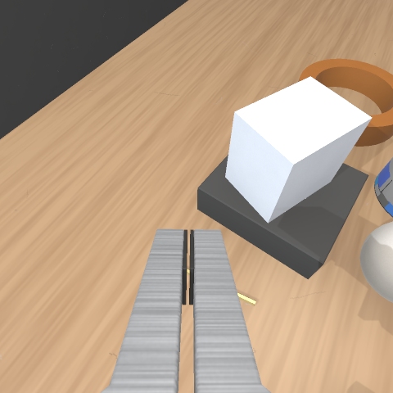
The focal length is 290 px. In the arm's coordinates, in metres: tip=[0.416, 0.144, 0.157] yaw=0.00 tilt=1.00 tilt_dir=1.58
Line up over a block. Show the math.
Block: at (290, 145)
Going straight down, the gripper lands at: (191, 315)
Gap right in the picture ~ 0.051 m
Gap up in the picture ~ 0.063 m
Picture right, in the arm's axes = (cos(yaw), sin(yaw)) = (cos(0.00), sin(0.00)) = (1.000, 0.000)
Picture up, in the arm's axes = (-sin(yaw), cos(yaw)) = (0.000, 1.000)
Move = gap right * picture right + gap up * picture up = 0.051 * (1.000, 0.000) + 0.063 * (0.000, 1.000) = (0.051, 0.063) m
Target = tip + move = (0.416, 0.144) + (0.051, 0.063) = (0.467, 0.207) m
Distance to move = sqrt(0.051**2 + 0.063**2) = 0.081 m
Lined up to begin with (within 0.02 m)? 0.081 >= 0.02, so no
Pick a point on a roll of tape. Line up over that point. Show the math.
Roll of tape: at (371, 88)
Going straight down, the gripper lands at: (191, 315)
Gap right in the picture ~ 0.188 m
Gap up in the picture ~ 0.222 m
Picture right, in the arm's axes = (cos(yaw), sin(yaw)) = (cos(0.00), sin(0.00)) = (1.000, 0.000)
Picture up, in the arm's axes = (-sin(yaw), cos(yaw)) = (0.000, 1.000)
Move = gap right * picture right + gap up * picture up = 0.188 * (1.000, 0.000) + 0.222 * (0.000, 1.000) = (0.188, 0.222) m
Target = tip + move = (0.416, 0.144) + (0.188, 0.222) = (0.604, 0.366) m
Distance to move = sqrt(0.188**2 + 0.222**2) = 0.291 m
Lined up to begin with (within 0.02 m)? 0.291 >= 0.02, so no
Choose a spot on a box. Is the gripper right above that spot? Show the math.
Box: at (294, 228)
Going straight down, the gripper lands at: (191, 315)
Gap right in the picture ~ 0.066 m
Gap up in the picture ~ 0.047 m
Picture right, in the arm's axes = (cos(yaw), sin(yaw)) = (cos(0.00), sin(0.00)) = (1.000, 0.000)
Picture up, in the arm's axes = (-sin(yaw), cos(yaw)) = (0.000, 1.000)
Move = gap right * picture right + gap up * picture up = 0.066 * (1.000, 0.000) + 0.047 * (0.000, 1.000) = (0.066, 0.047) m
Target = tip + move = (0.416, 0.144) + (0.066, 0.047) = (0.482, 0.191) m
Distance to move = sqrt(0.066**2 + 0.047**2) = 0.081 m
Lined up (within 0.02 m)? 0.081 >= 0.02, so no
